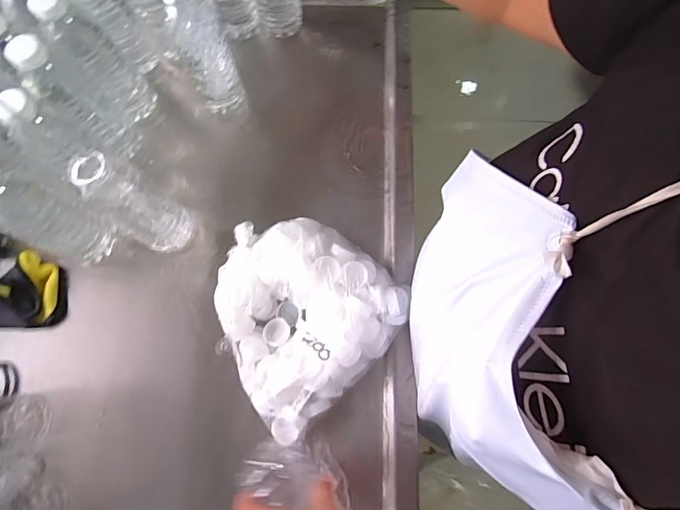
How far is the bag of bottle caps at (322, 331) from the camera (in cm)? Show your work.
Edge pixels: (384, 268), (250, 404)
Real size ~ 22.1 cm
Apparent size = sqrt((384 - 250)**2 + (404 - 268)**2) = 191 px
Focal length ~ 430 px
Depth = focal length * real size / apparent size = 430 * 22.1 / 191 = 49.8 cm
